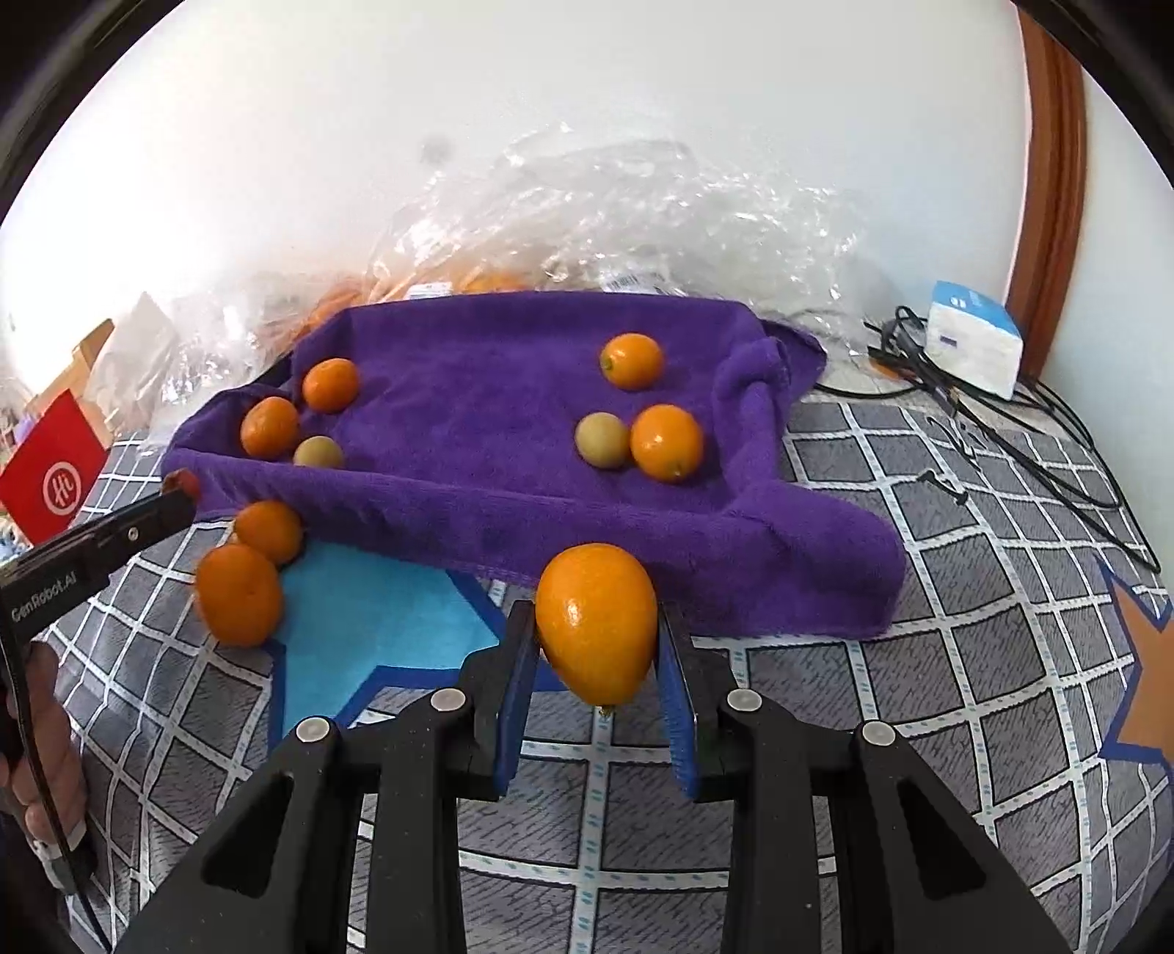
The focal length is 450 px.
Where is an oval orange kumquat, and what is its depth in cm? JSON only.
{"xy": [596, 621], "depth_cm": 10.2}
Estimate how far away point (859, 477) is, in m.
0.19
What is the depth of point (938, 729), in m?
0.10
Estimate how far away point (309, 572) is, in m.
0.17
